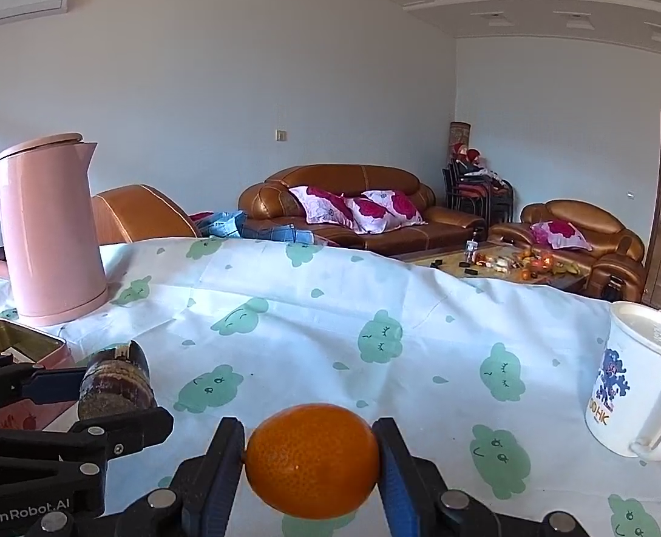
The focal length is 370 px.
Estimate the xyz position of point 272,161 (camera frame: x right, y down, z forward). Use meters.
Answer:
(-0.454, -0.882, 2.942)

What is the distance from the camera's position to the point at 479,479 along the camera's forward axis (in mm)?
186

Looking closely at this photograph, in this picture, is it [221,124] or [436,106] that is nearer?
[221,124]

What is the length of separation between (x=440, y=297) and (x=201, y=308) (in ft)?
0.857

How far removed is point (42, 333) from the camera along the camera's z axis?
24.6 cm

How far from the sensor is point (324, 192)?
8.844ft

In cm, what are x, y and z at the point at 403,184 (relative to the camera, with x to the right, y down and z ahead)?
(70.1, -82.0, 350.6)

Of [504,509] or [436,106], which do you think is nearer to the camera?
[504,509]

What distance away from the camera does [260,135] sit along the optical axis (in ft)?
9.238

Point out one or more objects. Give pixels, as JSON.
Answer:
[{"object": "white printed mug", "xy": [644, 384]}]

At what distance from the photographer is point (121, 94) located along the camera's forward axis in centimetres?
205.1

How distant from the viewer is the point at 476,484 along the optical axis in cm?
18.3

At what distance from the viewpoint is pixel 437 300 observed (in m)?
0.363

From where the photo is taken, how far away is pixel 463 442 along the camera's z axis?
0.719 ft

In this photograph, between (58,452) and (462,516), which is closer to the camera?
(462,516)

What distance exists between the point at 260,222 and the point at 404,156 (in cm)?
215.3

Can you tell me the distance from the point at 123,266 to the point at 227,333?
238 mm

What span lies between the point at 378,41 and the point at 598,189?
270.7 centimetres
